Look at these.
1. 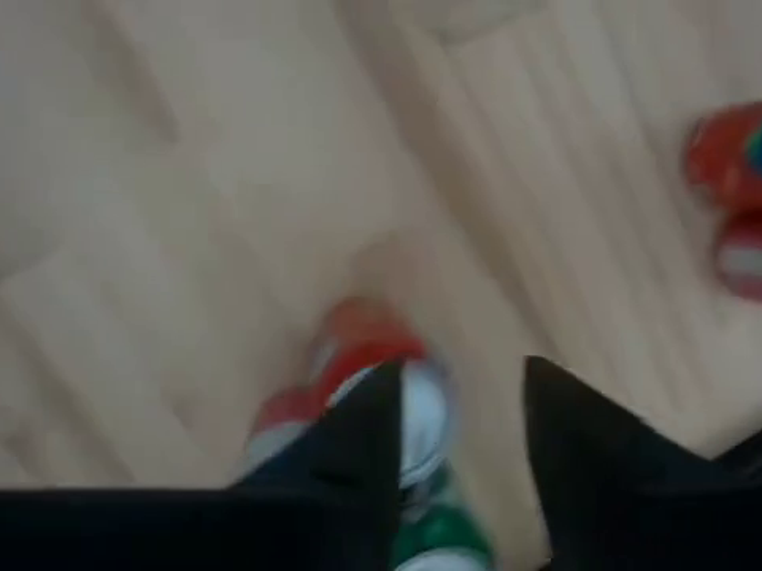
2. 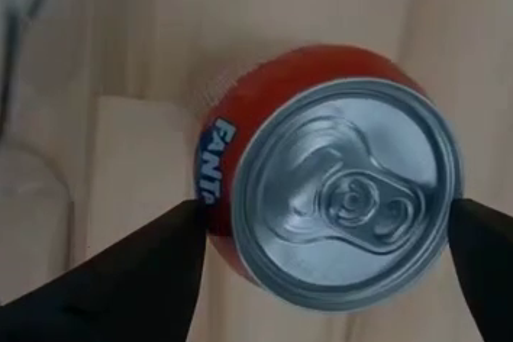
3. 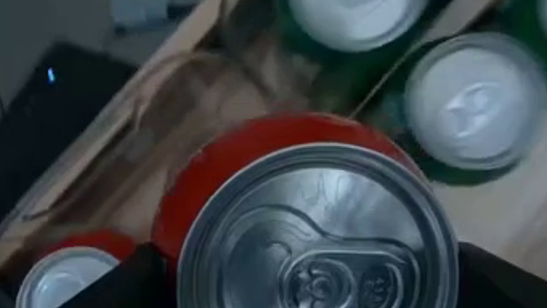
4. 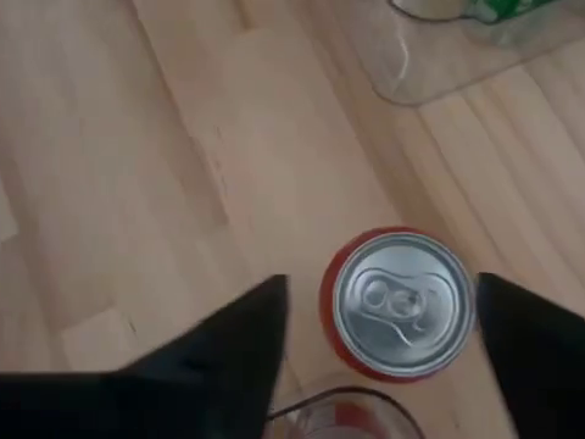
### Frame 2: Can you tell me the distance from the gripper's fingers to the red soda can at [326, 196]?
1 centimetre

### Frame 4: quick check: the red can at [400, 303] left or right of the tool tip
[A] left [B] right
B

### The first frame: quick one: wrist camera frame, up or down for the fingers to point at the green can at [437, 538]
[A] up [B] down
B

